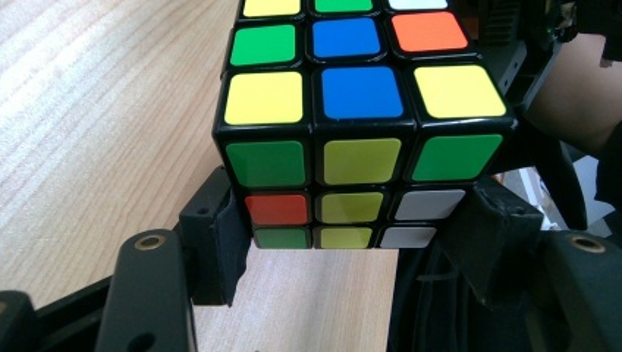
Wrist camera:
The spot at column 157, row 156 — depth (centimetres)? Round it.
13 centimetres.

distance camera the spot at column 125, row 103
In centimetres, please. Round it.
13 centimetres.

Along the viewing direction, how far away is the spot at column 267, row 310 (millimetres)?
144 millimetres.

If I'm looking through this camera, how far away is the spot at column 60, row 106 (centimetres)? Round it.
12 centimetres.

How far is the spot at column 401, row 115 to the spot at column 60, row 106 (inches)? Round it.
5 inches.

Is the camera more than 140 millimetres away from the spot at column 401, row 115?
Nope.

